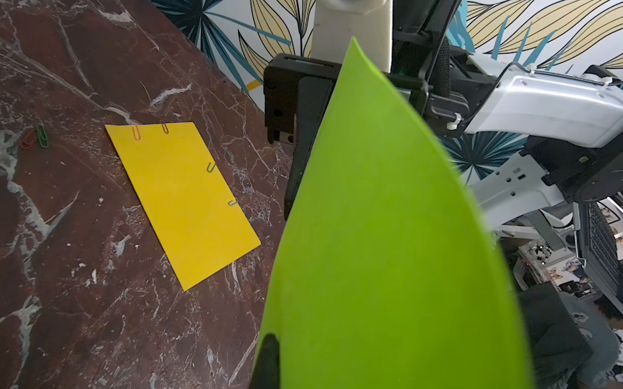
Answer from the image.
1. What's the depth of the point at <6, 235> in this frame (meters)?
0.244 m
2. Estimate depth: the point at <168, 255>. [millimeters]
356 mm
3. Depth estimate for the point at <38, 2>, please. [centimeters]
37.2 cm
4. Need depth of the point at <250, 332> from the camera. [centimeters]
39.8 cm
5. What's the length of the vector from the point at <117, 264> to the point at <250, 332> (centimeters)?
17.4 cm
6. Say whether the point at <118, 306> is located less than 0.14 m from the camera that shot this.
No
